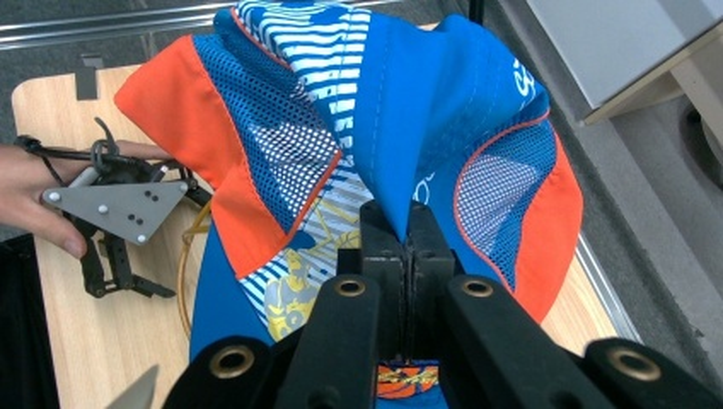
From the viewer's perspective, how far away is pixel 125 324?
358 millimetres

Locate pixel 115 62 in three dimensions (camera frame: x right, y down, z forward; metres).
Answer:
(-0.734, -0.424, 1.099)

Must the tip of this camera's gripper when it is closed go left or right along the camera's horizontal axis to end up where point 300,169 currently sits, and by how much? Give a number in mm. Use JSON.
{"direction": "left", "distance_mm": 30}

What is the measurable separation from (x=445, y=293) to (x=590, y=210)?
1.439 metres

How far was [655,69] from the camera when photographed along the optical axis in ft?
3.721

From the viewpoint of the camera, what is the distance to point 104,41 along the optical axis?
111.6cm

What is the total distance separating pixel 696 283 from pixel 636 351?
65.93 inches

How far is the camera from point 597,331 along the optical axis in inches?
18.72

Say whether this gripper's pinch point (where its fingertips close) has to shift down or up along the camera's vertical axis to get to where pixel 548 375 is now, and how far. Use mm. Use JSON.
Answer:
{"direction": "down", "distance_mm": 17}

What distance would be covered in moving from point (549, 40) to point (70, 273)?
1.593 meters

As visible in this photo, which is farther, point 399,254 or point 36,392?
point 36,392

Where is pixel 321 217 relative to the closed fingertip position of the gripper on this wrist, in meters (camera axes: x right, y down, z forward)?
(-0.023, -0.002, 0.023)

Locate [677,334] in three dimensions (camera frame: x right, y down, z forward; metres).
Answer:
(1.028, 0.425, 1.195)

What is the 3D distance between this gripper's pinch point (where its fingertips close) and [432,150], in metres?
0.032

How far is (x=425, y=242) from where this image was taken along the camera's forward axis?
8.6 centimetres

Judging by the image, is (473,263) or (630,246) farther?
(630,246)

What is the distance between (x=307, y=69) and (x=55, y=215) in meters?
0.305

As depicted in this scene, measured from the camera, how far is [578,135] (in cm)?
138.2

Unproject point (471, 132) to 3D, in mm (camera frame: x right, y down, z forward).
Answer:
(38, -25, 129)

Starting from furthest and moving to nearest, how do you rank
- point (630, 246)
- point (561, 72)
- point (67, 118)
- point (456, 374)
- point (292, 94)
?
point (561, 72) → point (630, 246) → point (67, 118) → point (292, 94) → point (456, 374)

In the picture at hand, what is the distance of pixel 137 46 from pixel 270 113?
4.210ft

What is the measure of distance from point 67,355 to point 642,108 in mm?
1924

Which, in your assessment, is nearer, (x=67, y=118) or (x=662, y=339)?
(x=67, y=118)

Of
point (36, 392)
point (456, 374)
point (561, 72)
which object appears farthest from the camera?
point (561, 72)

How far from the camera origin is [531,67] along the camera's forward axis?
1456 millimetres

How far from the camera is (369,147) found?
0.094 meters

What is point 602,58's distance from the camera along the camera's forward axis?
1259 mm
